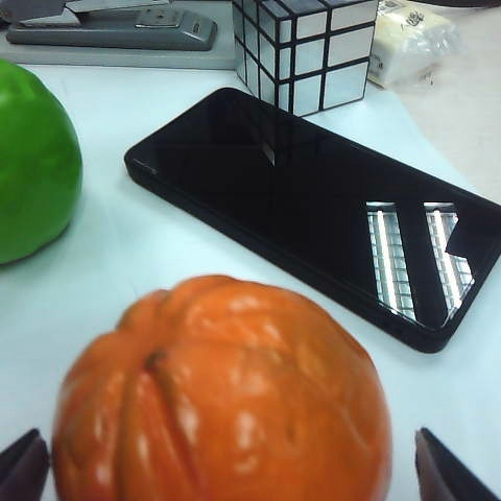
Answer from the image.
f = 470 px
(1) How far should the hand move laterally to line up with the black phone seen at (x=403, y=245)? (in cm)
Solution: right: 5.9 cm
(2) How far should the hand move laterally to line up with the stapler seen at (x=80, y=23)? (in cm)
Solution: left: 11.9 cm
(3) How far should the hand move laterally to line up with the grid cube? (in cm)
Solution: right: 1.9 cm
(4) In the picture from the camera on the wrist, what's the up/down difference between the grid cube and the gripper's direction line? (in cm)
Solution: up: 4.3 cm
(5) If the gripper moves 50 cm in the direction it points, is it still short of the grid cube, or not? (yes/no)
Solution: no
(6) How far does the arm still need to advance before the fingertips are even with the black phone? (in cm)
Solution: 10.3 cm
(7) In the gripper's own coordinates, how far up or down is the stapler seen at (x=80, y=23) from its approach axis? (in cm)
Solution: up: 4.5 cm
